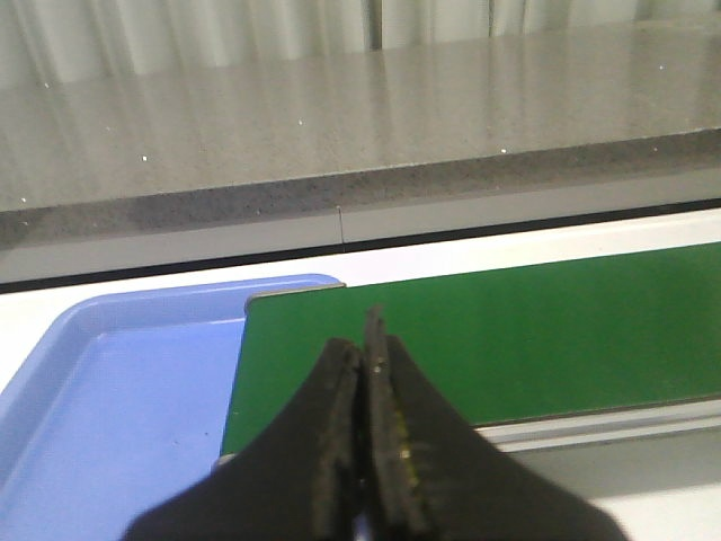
Range to the surface at <633, 370> in cm?
Answer: 32.4 cm
Is the surface at <691, 480> farther from the camera than the surface at <539, 169>? (Y/N)
Answer: N
What's the front-to-back distance from the surface at <358, 312> to the surface at <26, 349>, relative to the camera in cm?
Answer: 10.3 cm
Could you estimate how far the surface at <548, 471> is from the camera in cm?
Answer: 35.0 cm
At what distance from the camera does the surface at <268, 273> appear in cm?
Answer: 58.3 cm
Estimate the distance that separates the surface at <358, 312> and the surface at <26, 349>. (Unit: cm)
Answer: 32.1 cm
